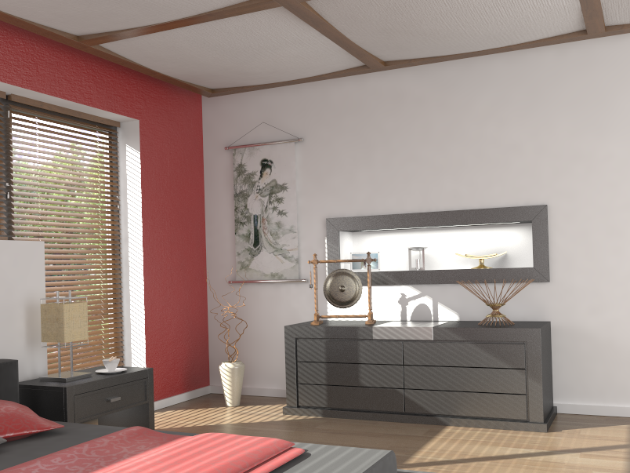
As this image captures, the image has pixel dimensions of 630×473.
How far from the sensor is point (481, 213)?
187 inches

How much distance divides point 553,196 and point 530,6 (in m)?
1.36

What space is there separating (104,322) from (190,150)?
5.11 feet

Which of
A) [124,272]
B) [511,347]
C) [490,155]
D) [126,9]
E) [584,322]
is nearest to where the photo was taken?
[126,9]

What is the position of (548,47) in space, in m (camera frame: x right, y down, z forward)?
(1.55, -1.25, 4.62)

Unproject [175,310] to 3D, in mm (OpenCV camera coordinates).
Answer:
(-1070, 565, 5313)

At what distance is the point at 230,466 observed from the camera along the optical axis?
2.26 meters

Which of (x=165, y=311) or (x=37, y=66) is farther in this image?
(x=165, y=311)

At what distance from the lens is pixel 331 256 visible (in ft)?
17.1

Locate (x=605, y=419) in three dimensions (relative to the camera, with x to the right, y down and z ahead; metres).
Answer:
(1.82, 1.14, 4.29)

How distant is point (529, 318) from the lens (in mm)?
4619

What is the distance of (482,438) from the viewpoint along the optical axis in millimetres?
3920

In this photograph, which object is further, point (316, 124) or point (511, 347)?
point (316, 124)

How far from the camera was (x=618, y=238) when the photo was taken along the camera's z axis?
173 inches

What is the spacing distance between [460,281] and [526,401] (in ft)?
3.34

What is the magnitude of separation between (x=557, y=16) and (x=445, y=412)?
240cm

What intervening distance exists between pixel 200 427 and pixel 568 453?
222cm

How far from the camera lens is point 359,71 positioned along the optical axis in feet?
16.1

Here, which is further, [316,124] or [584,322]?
[316,124]

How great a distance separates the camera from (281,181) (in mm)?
5430

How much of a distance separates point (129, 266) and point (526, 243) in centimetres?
284

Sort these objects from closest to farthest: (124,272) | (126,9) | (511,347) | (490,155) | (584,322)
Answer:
(126,9) → (511,347) → (584,322) → (490,155) → (124,272)

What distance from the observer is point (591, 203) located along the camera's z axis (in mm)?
4476
